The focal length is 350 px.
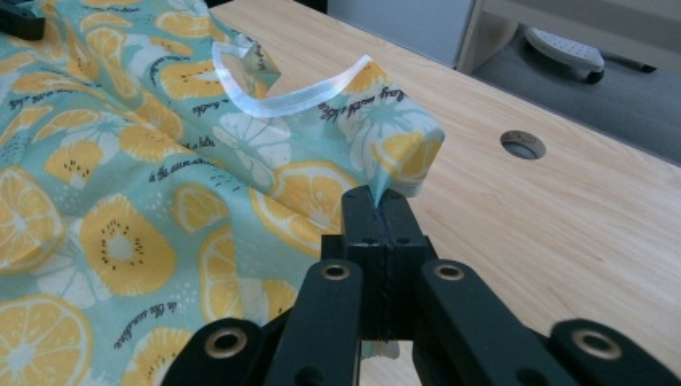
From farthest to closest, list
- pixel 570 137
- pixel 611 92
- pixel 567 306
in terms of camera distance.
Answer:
pixel 611 92 > pixel 570 137 > pixel 567 306

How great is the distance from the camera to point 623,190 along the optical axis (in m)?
0.35

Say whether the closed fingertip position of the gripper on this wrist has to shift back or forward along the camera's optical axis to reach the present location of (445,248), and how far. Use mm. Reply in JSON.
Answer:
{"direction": "forward", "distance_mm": 185}

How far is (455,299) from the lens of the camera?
0.06 meters

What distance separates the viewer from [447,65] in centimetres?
146.6

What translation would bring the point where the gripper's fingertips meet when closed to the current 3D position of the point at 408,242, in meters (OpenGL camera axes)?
(0.008, -0.003, 0.028)

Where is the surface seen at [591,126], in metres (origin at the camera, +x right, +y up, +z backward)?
(0.972, 0.260, -1.329)

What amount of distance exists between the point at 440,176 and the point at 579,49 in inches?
64.44

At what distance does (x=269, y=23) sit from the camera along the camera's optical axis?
0.57 m

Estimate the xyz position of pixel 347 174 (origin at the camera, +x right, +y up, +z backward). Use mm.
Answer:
(4, 8, -149)

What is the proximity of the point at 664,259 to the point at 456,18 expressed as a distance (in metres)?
1.28

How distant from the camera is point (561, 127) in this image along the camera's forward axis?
1.353 feet

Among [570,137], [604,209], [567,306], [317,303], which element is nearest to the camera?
[317,303]

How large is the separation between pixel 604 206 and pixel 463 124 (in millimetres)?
163

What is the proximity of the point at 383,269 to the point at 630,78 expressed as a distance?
2.05 meters

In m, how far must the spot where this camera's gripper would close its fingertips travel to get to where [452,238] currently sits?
0.21

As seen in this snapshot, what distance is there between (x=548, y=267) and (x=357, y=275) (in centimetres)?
28.0

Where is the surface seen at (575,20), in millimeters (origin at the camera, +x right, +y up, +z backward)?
(770, 565, -1124)

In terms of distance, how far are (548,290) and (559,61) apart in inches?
69.80

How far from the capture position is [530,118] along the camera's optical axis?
0.42m

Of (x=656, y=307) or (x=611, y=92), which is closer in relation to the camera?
(x=656, y=307)

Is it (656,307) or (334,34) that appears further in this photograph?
(334,34)

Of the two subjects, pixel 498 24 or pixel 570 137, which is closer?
pixel 570 137

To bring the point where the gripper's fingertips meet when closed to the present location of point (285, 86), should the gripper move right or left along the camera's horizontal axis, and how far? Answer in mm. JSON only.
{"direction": "left", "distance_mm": 79}

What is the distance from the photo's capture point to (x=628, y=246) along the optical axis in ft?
1.00

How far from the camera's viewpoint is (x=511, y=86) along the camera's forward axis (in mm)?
1499

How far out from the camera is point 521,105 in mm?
438
